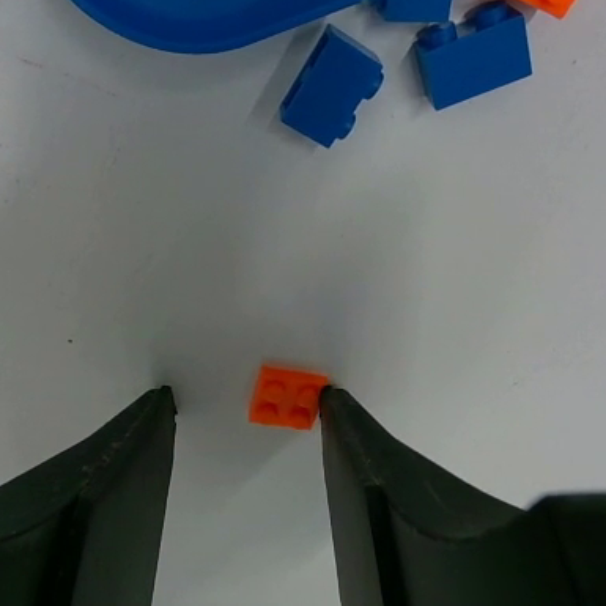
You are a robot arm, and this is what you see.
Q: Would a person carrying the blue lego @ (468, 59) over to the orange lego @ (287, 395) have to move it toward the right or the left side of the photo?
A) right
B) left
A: B) left
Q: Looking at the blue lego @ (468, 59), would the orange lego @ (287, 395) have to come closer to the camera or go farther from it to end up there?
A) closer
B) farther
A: A) closer
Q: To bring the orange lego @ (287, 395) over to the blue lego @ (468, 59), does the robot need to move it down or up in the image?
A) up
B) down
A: A) up
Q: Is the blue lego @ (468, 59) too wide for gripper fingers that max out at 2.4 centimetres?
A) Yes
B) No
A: B) No
